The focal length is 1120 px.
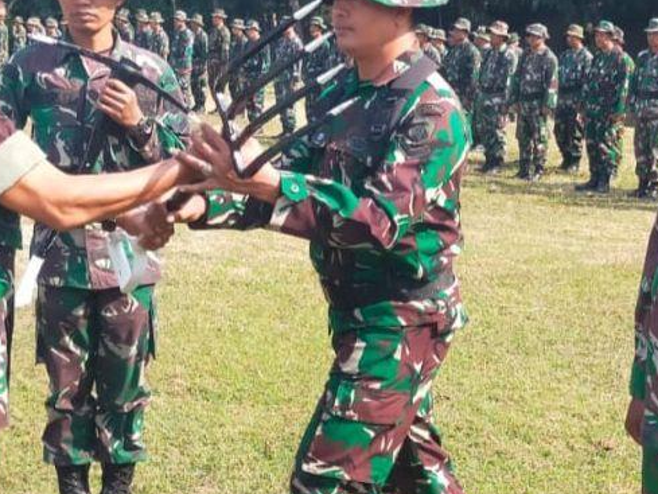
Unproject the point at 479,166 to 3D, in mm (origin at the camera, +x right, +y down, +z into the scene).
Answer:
(2365, -1264, 17534)

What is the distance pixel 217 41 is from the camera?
1034 inches

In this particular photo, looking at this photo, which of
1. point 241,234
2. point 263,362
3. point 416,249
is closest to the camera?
point 416,249

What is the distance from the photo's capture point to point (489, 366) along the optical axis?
7.15 meters

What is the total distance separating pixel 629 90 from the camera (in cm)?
1488

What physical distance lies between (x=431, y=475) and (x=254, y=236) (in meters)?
7.92

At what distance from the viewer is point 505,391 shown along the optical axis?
6672mm

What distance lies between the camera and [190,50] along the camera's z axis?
2495 centimetres

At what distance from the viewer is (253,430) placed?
608cm

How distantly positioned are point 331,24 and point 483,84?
13648 mm

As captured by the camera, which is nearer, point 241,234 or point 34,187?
point 34,187

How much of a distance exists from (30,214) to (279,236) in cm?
891

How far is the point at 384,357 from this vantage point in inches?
139

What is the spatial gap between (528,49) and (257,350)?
1070 centimetres

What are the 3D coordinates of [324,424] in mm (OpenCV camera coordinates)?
(-12, 558, 3518)

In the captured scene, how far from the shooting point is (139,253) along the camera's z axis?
479 cm

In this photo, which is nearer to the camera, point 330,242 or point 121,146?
point 330,242

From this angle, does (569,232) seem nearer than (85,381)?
No

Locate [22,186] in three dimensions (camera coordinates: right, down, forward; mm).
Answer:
(-790, -154, 2984)

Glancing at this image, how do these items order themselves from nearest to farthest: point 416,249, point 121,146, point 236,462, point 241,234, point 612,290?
point 416,249 → point 121,146 → point 236,462 → point 612,290 → point 241,234

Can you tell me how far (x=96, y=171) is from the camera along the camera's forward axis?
4791mm

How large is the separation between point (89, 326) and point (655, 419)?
272 centimetres

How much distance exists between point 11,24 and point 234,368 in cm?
2349
